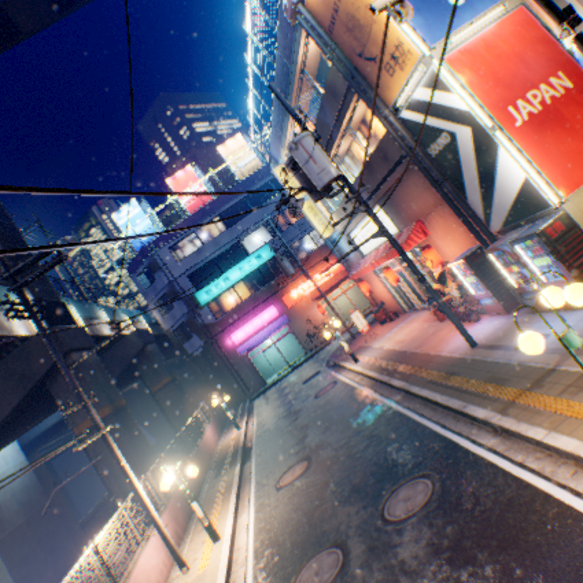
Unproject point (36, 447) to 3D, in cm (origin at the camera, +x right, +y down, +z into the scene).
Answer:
(-1863, 1115, 3219)

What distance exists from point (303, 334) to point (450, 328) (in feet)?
74.2

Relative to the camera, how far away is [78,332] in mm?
20921

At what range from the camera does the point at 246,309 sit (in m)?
37.9

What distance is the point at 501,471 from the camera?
773 cm

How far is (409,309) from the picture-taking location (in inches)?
989

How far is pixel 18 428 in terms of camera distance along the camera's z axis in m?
19.4

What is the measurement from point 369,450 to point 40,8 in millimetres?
27673

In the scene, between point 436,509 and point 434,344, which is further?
point 434,344

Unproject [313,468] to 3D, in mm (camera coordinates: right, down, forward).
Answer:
(566, 4987, 13418)

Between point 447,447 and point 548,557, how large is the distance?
3.75 meters

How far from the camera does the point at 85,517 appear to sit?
34.7m

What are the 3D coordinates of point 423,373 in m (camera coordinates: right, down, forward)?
(3.87, 2.35, 13.81)

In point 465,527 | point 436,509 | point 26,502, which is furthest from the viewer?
point 26,502

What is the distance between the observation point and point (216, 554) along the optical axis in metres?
11.7

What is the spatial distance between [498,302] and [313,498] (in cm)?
765

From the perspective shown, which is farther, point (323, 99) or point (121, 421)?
point (121, 421)

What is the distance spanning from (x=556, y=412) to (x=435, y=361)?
6.38 metres

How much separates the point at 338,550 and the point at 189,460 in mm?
12493

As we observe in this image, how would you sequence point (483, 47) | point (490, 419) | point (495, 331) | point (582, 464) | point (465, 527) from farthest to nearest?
1. point (495, 331)
2. point (483, 47)
3. point (490, 419)
4. point (465, 527)
5. point (582, 464)

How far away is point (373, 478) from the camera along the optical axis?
10422mm

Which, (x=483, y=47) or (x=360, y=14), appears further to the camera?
(x=360, y=14)

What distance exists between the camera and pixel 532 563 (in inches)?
229
